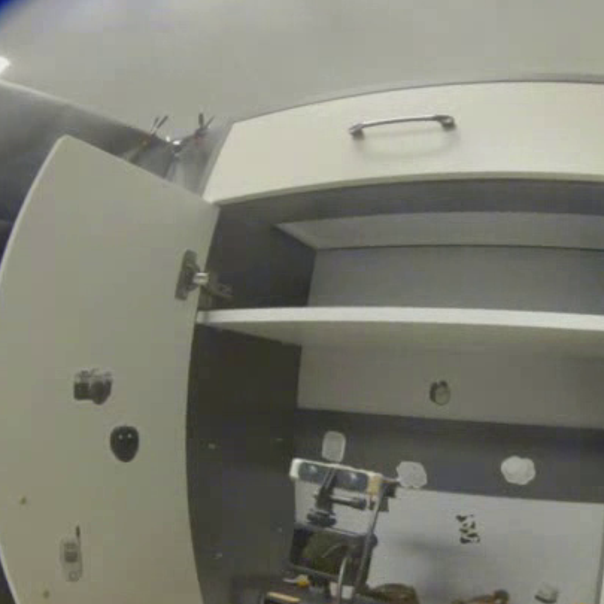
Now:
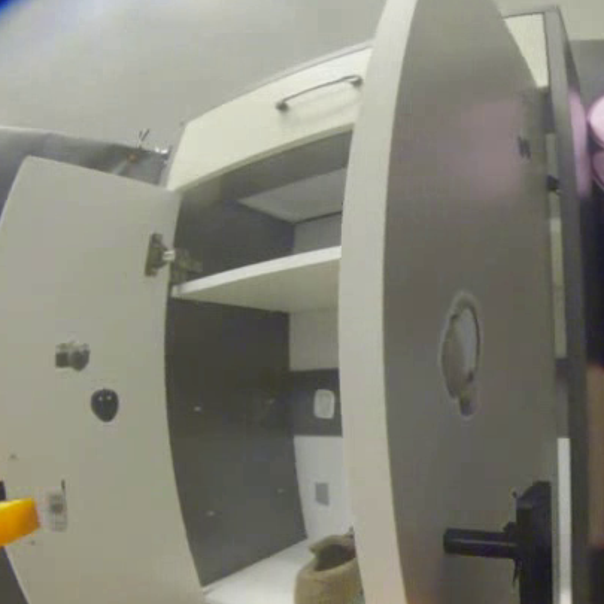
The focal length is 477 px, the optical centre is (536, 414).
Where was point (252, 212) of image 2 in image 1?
[284, 236]
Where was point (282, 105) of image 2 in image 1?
[357, 131]
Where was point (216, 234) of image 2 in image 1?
[248, 257]
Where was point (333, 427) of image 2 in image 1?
[340, 469]
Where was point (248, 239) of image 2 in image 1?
[273, 264]
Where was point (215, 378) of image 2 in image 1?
[230, 412]
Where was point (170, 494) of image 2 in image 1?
[184, 537]
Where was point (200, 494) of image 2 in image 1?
[209, 535]
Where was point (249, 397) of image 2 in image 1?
[257, 432]
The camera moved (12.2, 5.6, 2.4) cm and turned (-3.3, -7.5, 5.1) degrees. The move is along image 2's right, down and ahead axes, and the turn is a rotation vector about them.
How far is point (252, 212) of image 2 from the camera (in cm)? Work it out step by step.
In image 1: (284, 236)
Lens distortion: too large to triangulate
Depth by eye ≈ 58.9 cm
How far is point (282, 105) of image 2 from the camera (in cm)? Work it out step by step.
In image 1: (357, 131)
Lens distortion: too large to triangulate
Depth by eye ≈ 38.1 cm
